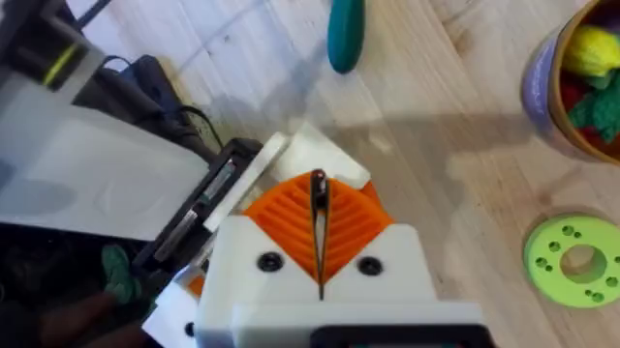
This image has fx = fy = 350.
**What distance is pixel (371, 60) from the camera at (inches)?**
14 inches

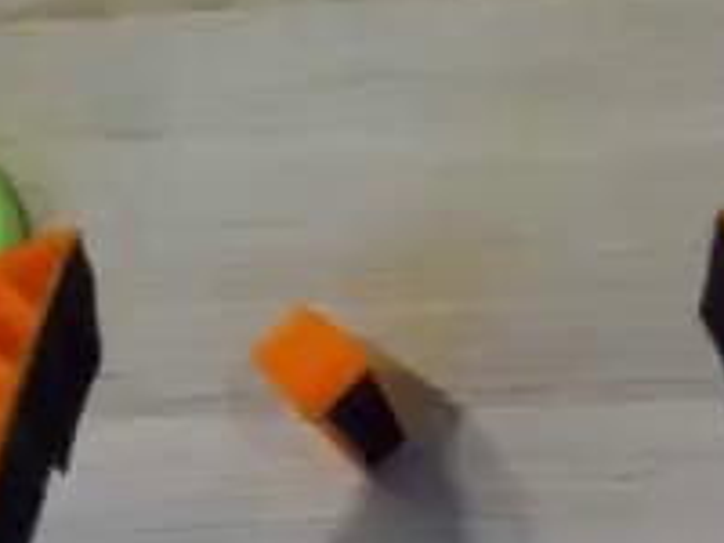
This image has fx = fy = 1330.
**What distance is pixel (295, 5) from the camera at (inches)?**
17 inches

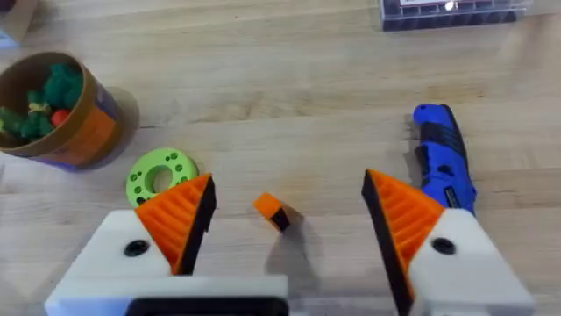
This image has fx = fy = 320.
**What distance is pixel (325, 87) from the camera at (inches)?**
18 inches

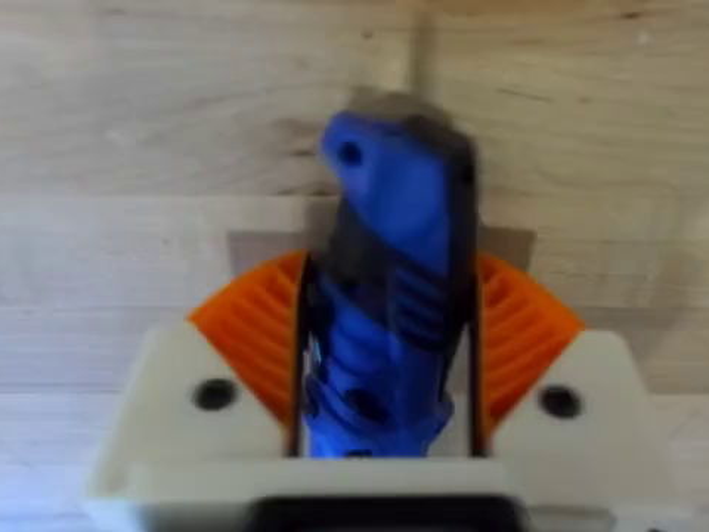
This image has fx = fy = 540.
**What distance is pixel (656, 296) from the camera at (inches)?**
8 inches

